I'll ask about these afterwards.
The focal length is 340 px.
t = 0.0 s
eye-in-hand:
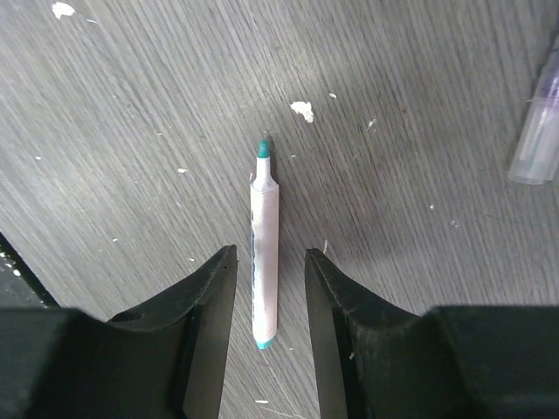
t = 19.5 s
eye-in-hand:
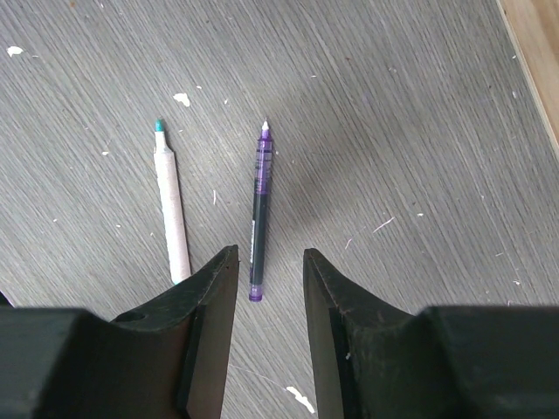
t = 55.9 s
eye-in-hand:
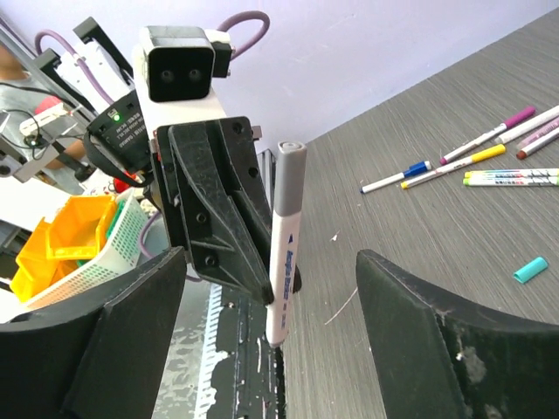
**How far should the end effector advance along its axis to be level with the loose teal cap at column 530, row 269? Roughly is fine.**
Approximately 93 millimeters.

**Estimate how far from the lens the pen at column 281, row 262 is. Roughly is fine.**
The camera is 164 millimeters from the pen at column 281, row 262.

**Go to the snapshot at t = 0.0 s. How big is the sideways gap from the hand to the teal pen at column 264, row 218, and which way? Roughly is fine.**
Should be 2 millimeters to the left.

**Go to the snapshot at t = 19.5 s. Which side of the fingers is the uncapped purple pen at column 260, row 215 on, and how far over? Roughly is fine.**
Probably 8 millimeters to the left.

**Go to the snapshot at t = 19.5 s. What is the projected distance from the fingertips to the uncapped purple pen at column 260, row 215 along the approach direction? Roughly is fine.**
Approx. 61 millimeters.

